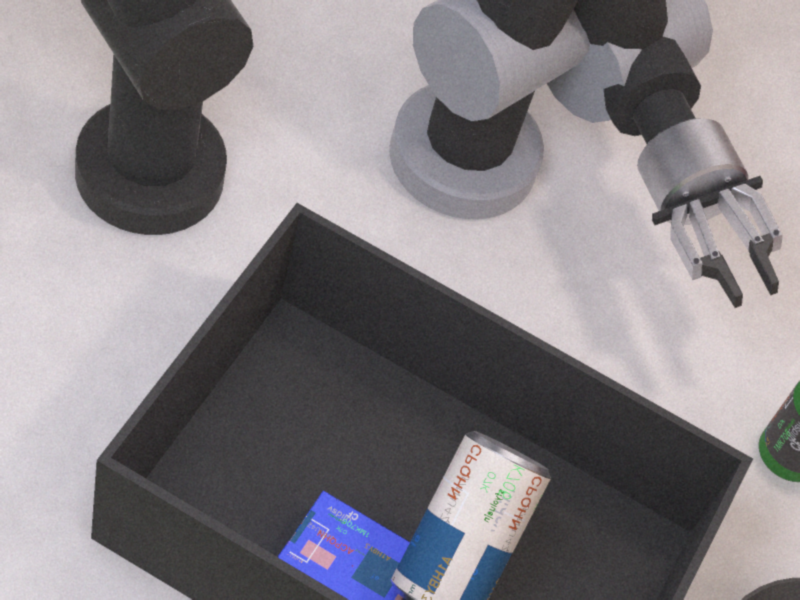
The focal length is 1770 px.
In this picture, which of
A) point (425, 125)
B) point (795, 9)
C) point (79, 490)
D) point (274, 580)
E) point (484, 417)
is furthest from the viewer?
point (795, 9)

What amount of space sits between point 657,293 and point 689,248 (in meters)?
0.159

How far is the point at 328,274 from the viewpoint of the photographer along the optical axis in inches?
52.84

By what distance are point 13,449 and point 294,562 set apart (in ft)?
0.741

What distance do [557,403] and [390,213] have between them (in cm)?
24.8

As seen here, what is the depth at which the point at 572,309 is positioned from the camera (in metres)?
1.447

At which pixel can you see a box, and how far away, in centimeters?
[346, 551], 125.7 centimeters

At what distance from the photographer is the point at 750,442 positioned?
140.6 centimetres

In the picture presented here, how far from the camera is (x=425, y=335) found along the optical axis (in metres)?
1.336

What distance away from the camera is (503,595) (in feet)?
4.237

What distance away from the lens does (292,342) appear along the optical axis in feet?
4.523

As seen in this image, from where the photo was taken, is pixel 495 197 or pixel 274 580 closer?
pixel 274 580

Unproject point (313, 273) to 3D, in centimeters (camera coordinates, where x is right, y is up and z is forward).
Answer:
(-6.6, 2.0, 135.1)

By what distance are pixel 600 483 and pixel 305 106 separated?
1.369 ft

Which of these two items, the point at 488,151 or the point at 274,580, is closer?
the point at 274,580

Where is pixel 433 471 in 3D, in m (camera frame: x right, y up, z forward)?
(0.025, -0.130, 1.338)

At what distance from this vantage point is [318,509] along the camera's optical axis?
1.271 metres

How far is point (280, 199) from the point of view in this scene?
1.456 m
